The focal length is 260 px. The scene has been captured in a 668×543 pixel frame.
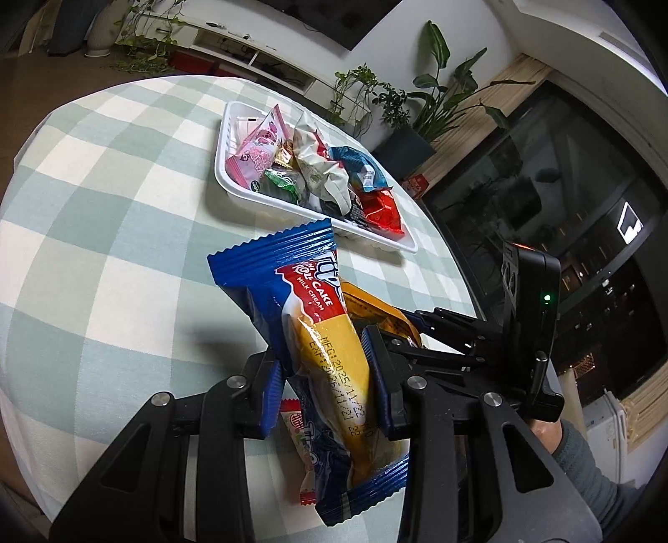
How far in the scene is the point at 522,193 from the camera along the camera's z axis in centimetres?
249.9

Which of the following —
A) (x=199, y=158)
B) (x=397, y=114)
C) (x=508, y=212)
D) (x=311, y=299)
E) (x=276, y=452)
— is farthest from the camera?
(x=508, y=212)

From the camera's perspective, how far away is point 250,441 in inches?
5.01

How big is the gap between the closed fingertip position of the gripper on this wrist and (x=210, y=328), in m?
0.082

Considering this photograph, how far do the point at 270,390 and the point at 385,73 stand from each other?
2804 mm

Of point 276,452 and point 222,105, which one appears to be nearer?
point 276,452

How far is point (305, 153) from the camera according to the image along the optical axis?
306mm

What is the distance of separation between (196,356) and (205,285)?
5.4 cm

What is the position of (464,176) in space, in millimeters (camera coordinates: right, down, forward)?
(1798, -1196, 2859)

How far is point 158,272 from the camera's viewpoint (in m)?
0.153

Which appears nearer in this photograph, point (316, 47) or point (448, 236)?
point (316, 47)

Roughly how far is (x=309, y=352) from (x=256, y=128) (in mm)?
266

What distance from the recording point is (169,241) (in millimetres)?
171

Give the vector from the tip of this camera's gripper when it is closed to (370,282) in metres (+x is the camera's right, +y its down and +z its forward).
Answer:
(0.054, -0.018, 0.174)

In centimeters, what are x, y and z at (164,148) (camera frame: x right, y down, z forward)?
(-17.2, -12.8, 21.5)

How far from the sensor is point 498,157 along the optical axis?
2.533 metres

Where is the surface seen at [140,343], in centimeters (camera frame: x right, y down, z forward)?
(-11.1, 4.5, 12.1)

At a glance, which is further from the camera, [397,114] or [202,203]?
[397,114]

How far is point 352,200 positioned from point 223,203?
157 millimetres

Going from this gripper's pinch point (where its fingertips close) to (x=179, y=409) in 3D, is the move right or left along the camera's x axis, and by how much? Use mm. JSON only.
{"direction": "left", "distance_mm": 47}

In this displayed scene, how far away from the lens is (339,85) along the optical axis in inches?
73.39

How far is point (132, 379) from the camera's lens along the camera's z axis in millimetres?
105

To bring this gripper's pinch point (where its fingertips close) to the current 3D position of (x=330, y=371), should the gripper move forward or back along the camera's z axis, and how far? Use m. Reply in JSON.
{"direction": "back", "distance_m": 0.043}

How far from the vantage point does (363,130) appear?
7.411 feet

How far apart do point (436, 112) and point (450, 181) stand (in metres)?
1.026

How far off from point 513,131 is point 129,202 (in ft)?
12.158

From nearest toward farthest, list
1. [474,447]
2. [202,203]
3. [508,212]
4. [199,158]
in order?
[474,447] < [202,203] < [199,158] < [508,212]
